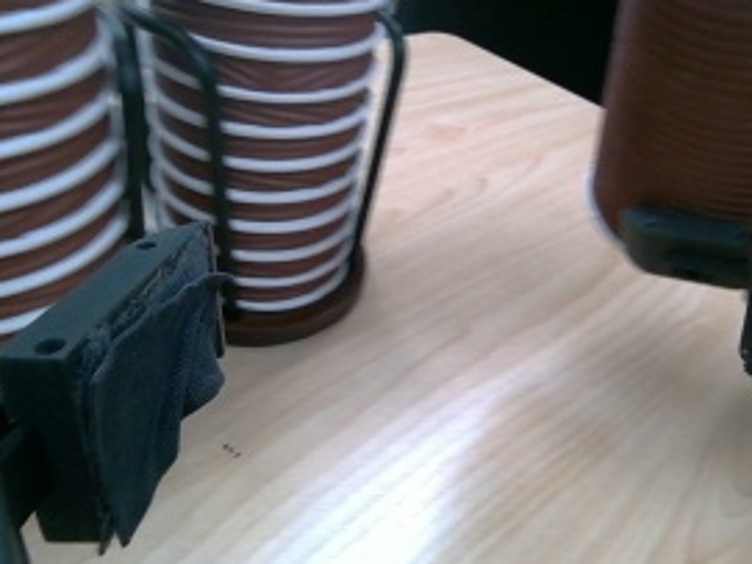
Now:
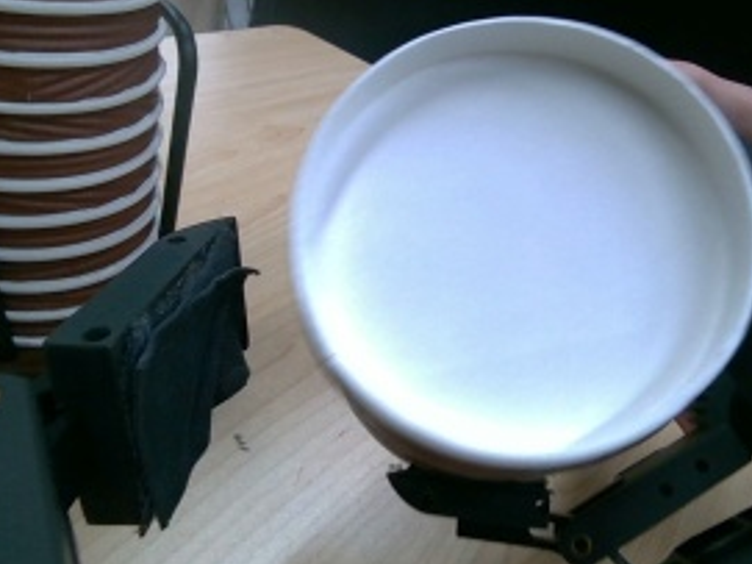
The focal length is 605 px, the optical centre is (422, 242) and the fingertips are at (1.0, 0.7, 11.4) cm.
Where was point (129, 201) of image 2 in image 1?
[339, 184]
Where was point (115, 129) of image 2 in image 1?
[338, 118]
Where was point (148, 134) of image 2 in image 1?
[359, 125]
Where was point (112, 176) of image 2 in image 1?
[331, 160]
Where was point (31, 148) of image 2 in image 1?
[276, 133]
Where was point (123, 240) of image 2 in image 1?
[332, 220]
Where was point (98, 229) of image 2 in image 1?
[314, 207]
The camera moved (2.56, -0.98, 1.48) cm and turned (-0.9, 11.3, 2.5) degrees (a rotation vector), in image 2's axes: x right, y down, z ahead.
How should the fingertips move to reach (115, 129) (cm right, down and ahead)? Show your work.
Same point in image 1: (338, 118)
Lens distortion: small
Without the rotation = (338, 118) rotated by (0.9, -11.3, -2.5) degrees = (205, 108)
Shift in x = 205 - 115 = 90 px
Pixels from centre = 205 - 422 = -217 px
Depth = (focal length * move right - pixels from centre * move ahead) / shift = (605 * 2.56 - (-217) * 1.48) / 90 = (1548.8 - (-321.16)) / 90 = 1869.96 / 90 = 20.8 cm
Right of the camera = (x - centre x) * depth / focal length = (115 - 422) * 20.8 / 605 = -10.6 cm
Down from the camera = (y - centre y) * depth / focal length = (129 - 242) * 20.8 / 605 = -3.9 cm
From the fingertips = (right, down, depth) - fingertips = (-10.6, -3.9, 20.8) - (1.0, 0.7, 11.4) = (-11.6, -4.6, 9.4) cm
Would the fingertips close on that exact spot? no
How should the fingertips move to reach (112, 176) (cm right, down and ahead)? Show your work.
Same point in image 1: (331, 160)
Lens distortion: small
Without the rotation = (331, 160) rotated by (0.9, -11.3, -2.5) degrees = (199, 153)
Shift in x = 199 - 112 = 87 px
Pixels from centre = 199 - 422 = -223 px
Depth = (focal length * move right - pixels from centre * move ahead) / shift = (605 * 2.56 - (-223) * 1.48) / 87 = (1548.8 - (-330.04)) / 87 = 1878.84 / 87 = 21.6 cm
Right of the camera = (x - centre x) * depth / focal length = (112 - 422) * 21.6 / 605 = -11.1 cm
Down from the camera = (y - centre y) * depth / focal length = (176 - 242) * 21.6 / 605 = -2.4 cm
From the fingertips = (right, down, depth) - fingertips = (-11.1, -2.4, 21.6) - (1.0, 0.7, 11.4) = (-12.1, -3.1, 10.2) cm
Would the fingertips close on that exact spot? no
